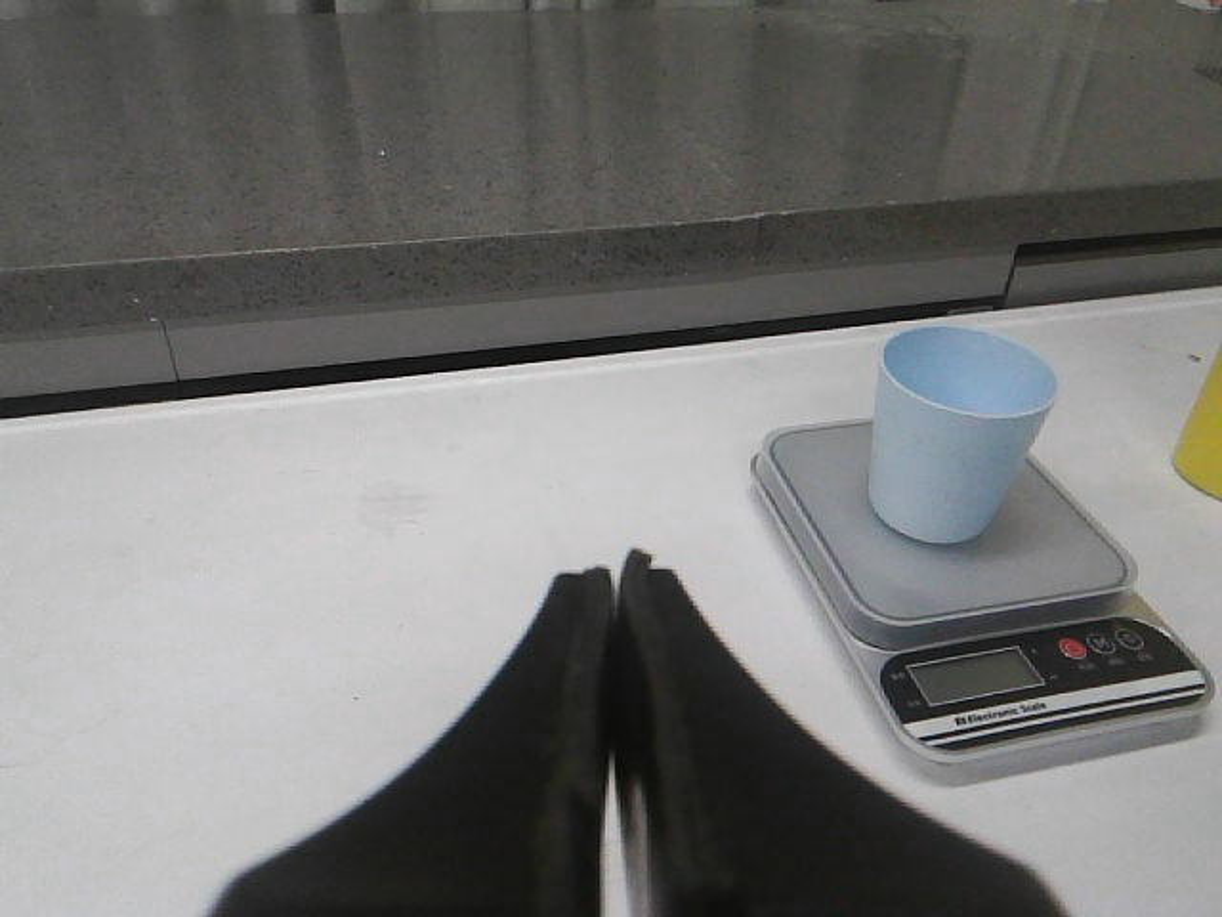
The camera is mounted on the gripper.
I need the width of the cup @ (978, 430). Measure in meters.
approximately 0.067 metres
What's the distance from my viewpoint to the cup @ (978, 430) in meters?
approximately 0.390 metres
What is the longest measurement of the cup @ (978, 430) in meters?
approximately 0.102 metres
